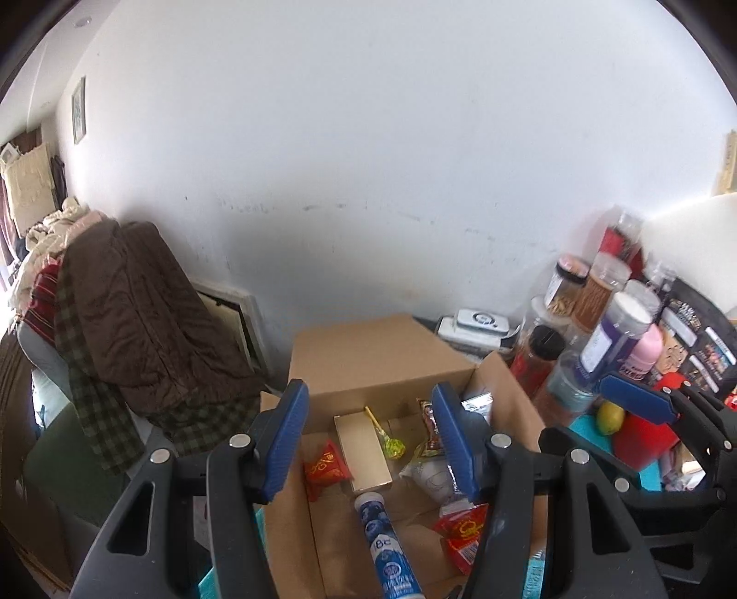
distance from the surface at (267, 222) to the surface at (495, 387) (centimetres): 54.9
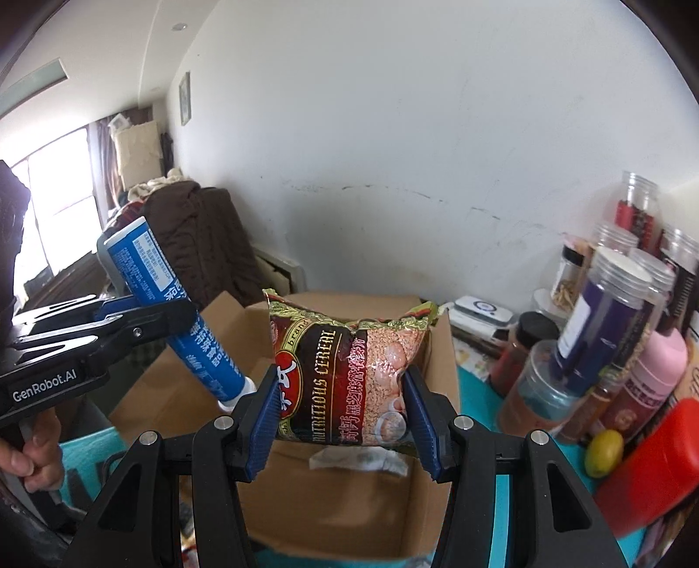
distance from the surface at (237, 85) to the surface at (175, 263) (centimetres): 73.2
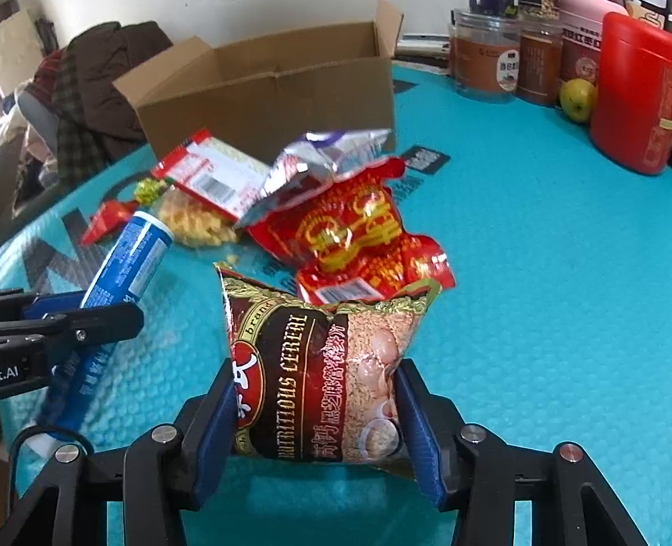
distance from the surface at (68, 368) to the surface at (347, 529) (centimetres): 14.8
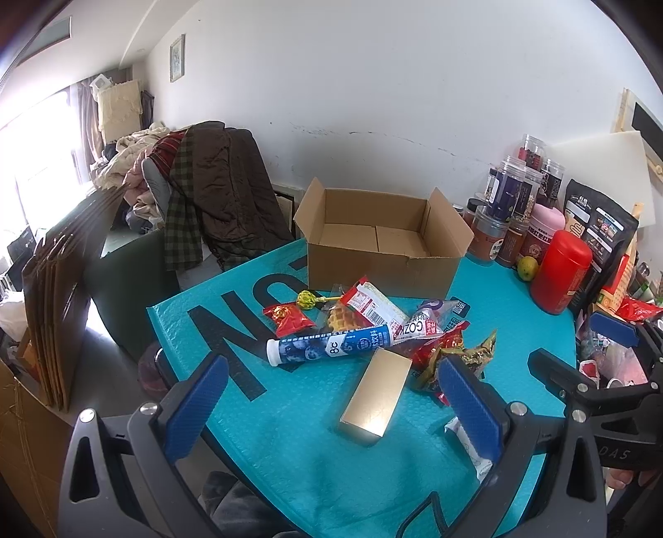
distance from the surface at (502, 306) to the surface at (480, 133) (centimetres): 45.5
